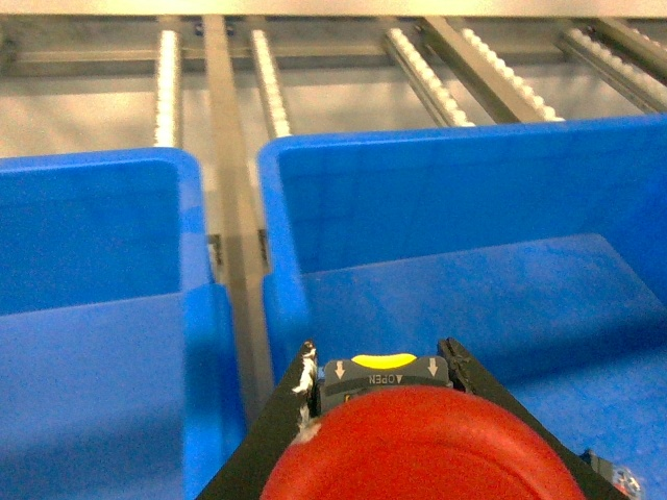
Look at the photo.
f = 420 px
[request] how far away is the spot at (422, 454) from the camera in this shot
(in metres)
[reply] I'd estimate 0.062 m.
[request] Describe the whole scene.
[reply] Blue bins sit side by side, with a narrow gap between two of them. Behind them is a metal frame with rows of small pale rollers. At the bottom, a rounded red object sits in front of a dark part marked "OPEN" with arrows and a yellow piece.
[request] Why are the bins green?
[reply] They aren't green; they're blue.
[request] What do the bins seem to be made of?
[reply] Plastic.
